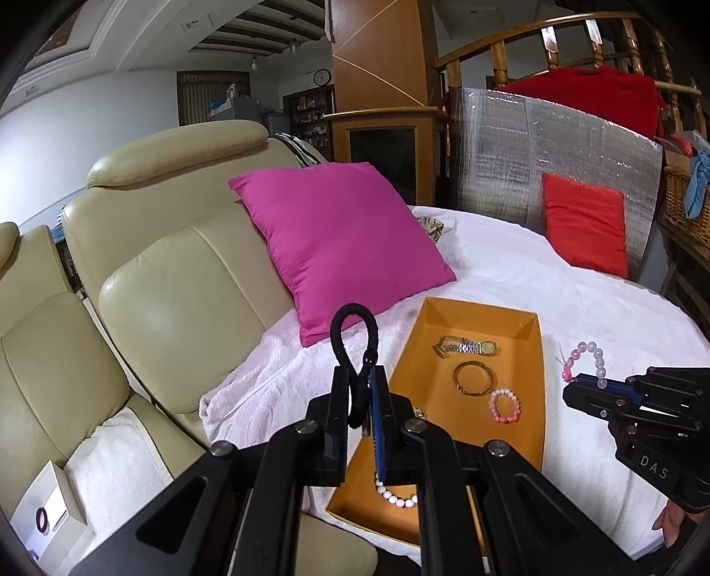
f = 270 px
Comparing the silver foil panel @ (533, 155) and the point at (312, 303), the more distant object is the silver foil panel @ (533, 155).
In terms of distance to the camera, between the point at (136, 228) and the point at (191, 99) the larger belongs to the point at (191, 99).
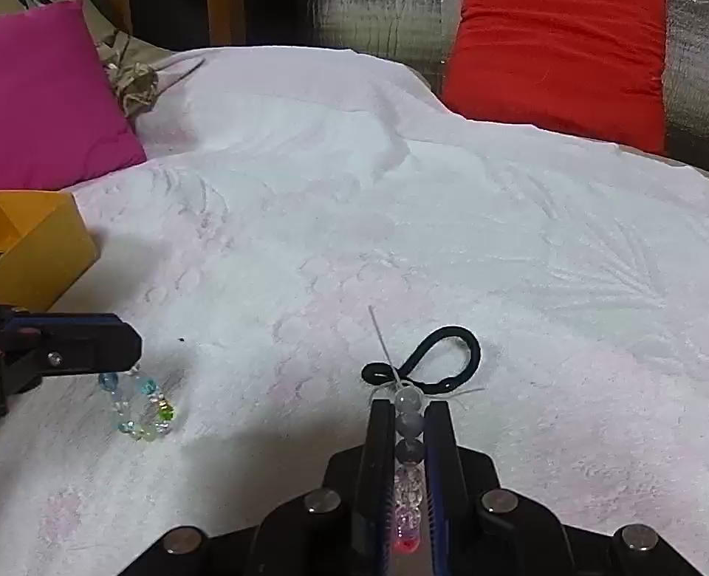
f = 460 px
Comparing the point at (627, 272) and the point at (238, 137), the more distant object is the point at (238, 137).
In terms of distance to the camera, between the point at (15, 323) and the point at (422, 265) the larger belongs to the point at (422, 265).
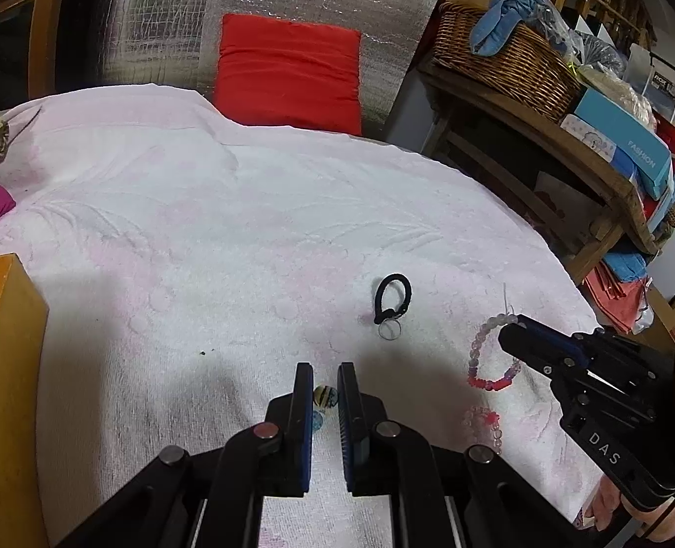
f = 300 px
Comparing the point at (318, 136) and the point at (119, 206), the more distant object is the point at (318, 136).
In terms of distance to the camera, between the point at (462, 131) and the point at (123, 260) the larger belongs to the point at (462, 131).
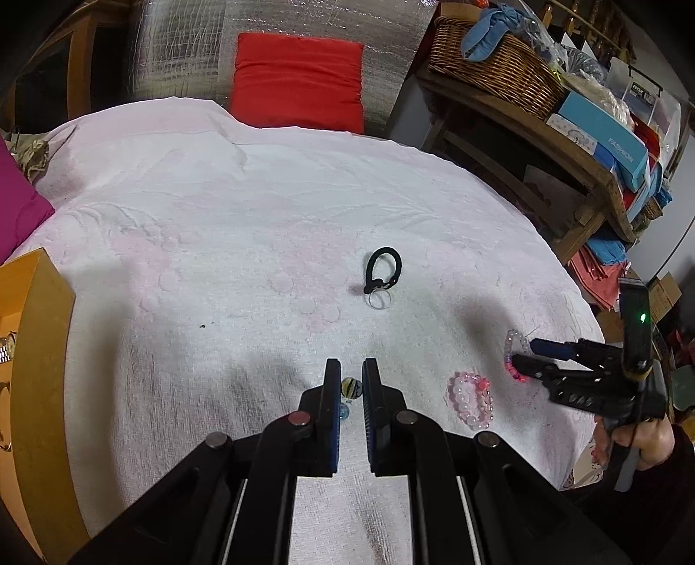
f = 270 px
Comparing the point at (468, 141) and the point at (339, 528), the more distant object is the point at (468, 141).
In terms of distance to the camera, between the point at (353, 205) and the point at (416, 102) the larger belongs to the point at (416, 102).
